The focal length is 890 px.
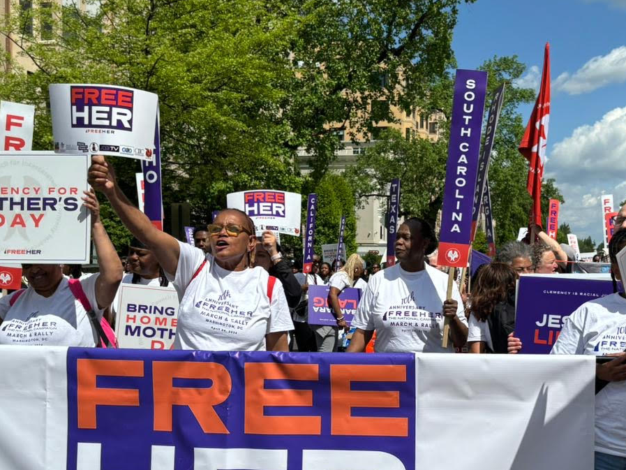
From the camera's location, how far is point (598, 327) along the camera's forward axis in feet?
12.5

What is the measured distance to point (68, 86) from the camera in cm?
513

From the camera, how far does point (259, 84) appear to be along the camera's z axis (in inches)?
826

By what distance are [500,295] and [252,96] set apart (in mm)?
16434

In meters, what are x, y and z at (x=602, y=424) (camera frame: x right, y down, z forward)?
(1.22, 0.80, 3.59)

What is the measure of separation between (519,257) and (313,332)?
460 cm

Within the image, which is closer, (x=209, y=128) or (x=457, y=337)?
(x=457, y=337)

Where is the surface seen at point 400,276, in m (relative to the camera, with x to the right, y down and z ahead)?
(0.59, 0.28, 5.98)

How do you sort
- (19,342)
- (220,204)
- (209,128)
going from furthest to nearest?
1. (220,204)
2. (209,128)
3. (19,342)

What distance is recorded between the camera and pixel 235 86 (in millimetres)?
20901

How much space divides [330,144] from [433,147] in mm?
24842

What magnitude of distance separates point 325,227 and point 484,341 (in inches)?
2214

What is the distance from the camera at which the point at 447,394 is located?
3636 mm

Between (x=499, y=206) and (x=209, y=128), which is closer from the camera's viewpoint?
(x=209, y=128)

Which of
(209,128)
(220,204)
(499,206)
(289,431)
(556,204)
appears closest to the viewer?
(289,431)

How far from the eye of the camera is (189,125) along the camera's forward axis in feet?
69.0

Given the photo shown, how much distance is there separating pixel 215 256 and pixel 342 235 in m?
16.6

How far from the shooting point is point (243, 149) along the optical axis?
21832 millimetres

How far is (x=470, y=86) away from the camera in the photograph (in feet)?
22.6

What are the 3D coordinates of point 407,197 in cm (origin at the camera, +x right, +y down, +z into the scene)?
(565, -222, 5252)

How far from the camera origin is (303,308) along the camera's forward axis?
487 inches

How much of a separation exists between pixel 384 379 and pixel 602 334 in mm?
986
